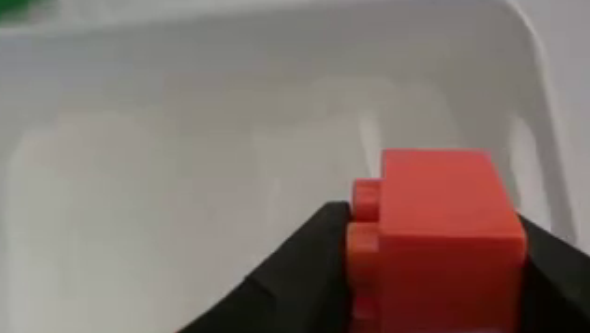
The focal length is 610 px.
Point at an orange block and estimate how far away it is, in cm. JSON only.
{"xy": [435, 274], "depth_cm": 8.0}
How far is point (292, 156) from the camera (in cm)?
25.0
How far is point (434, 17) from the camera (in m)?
0.197
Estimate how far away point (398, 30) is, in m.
0.204
